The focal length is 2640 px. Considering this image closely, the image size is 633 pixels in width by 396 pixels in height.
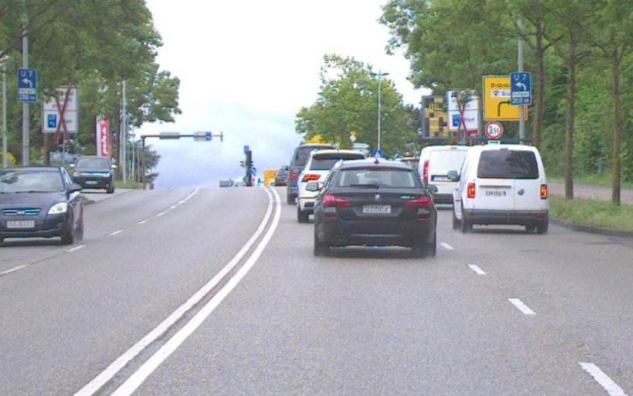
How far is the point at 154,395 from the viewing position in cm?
1635

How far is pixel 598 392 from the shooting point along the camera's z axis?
1681cm

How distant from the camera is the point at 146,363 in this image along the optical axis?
1903cm

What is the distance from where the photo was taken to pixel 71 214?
162ft

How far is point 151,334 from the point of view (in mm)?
21841

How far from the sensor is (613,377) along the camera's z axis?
17875 millimetres

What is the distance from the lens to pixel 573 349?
66.0ft
